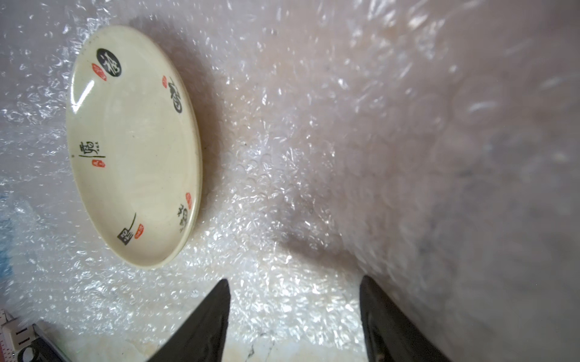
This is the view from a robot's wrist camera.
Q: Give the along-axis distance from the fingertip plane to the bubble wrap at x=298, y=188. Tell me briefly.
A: Roughly 1.2 in.
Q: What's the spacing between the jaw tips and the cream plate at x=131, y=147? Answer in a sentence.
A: The fingertips are 6.3 in from the cream plate at x=131, y=147.
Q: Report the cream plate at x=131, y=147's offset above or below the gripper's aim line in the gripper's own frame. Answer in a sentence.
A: The gripper's vertical error to the cream plate at x=131, y=147, expressed in its own frame, is 1.4 in up.
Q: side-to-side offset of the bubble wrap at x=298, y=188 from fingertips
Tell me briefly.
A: Should be 0.1 in to the right.
